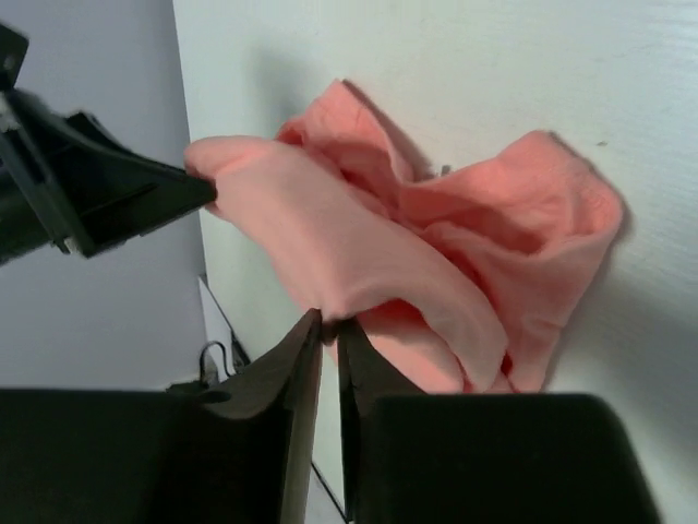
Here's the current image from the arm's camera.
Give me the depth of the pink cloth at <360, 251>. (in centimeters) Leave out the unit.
19
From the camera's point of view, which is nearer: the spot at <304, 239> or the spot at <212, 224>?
spot at <304, 239>
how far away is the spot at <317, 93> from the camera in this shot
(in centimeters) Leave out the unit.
33
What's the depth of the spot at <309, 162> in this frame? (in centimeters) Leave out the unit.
25
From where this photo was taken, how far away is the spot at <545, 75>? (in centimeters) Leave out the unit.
18
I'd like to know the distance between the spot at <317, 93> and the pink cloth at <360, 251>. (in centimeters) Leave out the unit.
20
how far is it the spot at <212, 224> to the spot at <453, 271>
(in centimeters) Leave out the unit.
61
